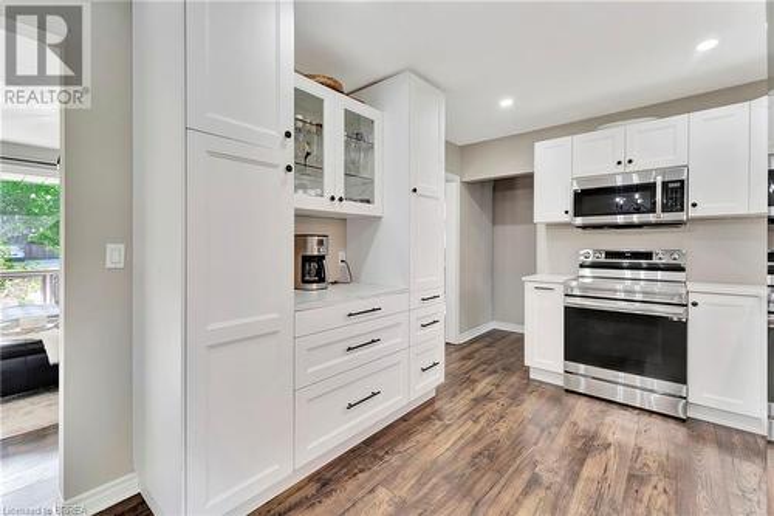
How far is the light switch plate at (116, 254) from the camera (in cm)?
163.2
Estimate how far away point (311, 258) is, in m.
2.299
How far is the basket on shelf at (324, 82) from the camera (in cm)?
224.4
